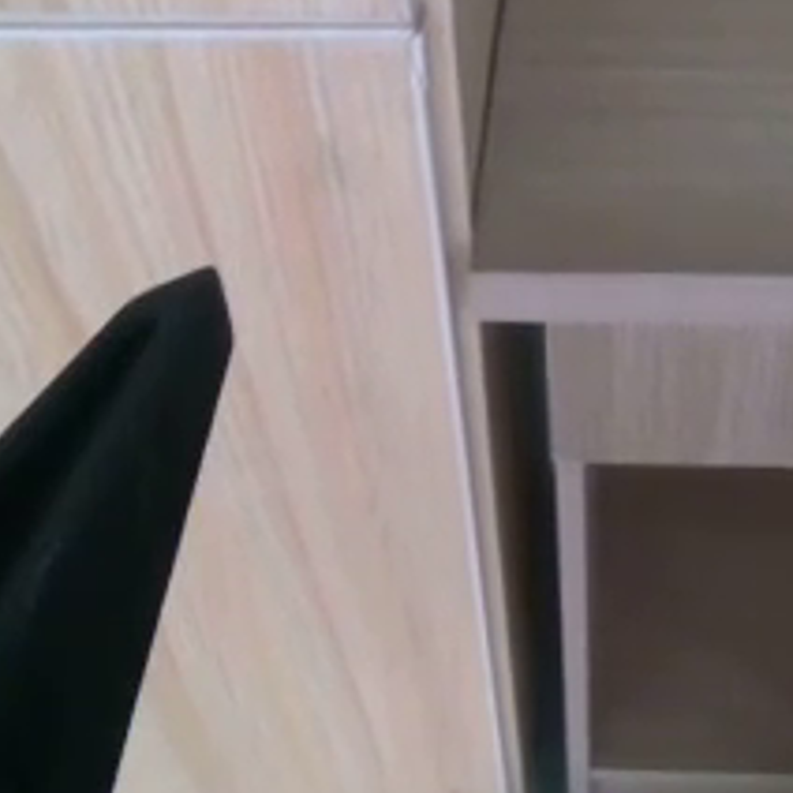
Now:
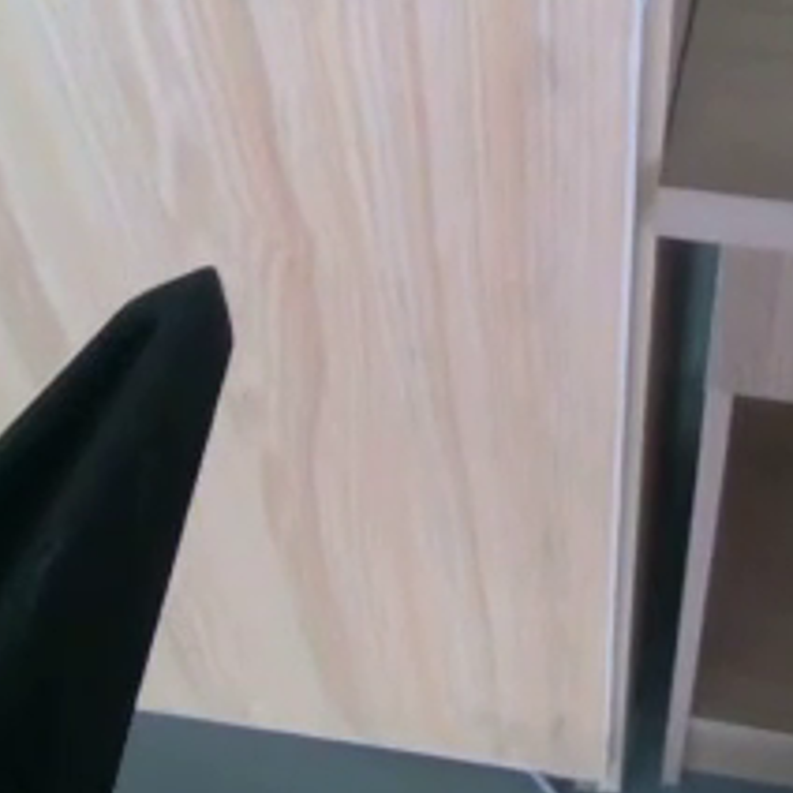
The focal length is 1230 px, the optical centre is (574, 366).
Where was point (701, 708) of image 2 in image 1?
[600, 760]
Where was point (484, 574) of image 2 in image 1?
[351, 668]
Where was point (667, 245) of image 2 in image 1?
[490, 329]
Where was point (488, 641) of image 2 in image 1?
[367, 732]
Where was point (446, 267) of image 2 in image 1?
[258, 374]
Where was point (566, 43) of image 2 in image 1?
[348, 136]
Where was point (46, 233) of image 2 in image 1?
out of view
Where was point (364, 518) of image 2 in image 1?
[215, 629]
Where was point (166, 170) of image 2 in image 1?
out of view
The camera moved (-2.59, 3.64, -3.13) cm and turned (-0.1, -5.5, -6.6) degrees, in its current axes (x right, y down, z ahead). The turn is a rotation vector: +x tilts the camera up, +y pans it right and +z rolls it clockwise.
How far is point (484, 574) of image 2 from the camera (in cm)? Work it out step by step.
Match in image 1: (351, 668)
Lens distortion: small
With the camera's turn undone = (351, 668) rotated by (0.1, 5.5, 6.6) degrees = (439, 641)
Disparity in y = 641 - 574 = 67 px
Pixels from centre = 641 - 366 = 275 px
Depth = (focal length × move down - pixels from centre × move ahead) / disparity = (1230 × 3.64 - 275 × (-3.13)) / 67 = (4477.2 - (-860.75)) / 67 = 5337.95 / 67 = 79.7 cm
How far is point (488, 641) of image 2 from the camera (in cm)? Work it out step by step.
Match in image 1: (367, 732)
Lens distortion: small
With the camera's turn undone = (367, 732) rotated by (0.1, 5.5, 6.6) degrees = (447, 706)
Disparity in y = 706 - 641 = 65 px
Pixels from centre = 706 - 366 = 340 px
Depth = (focal length × move down - pixels from centre × move ahead) / disparity = (1230 × 3.64 - 340 × (-3.13)) / 65 = (4477.2 - (-1064.2)) / 65 = 5541.4 / 65 = 85.3 cm
